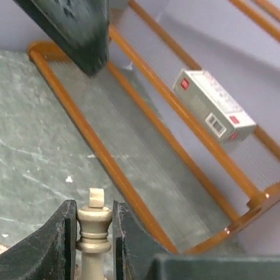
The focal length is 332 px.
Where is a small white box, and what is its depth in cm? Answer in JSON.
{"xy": [210, 106], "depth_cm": 44.0}
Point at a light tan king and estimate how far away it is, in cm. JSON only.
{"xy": [92, 277], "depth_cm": 13.8}
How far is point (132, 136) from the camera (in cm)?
63.3
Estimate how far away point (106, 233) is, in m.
0.140
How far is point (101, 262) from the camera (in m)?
0.139
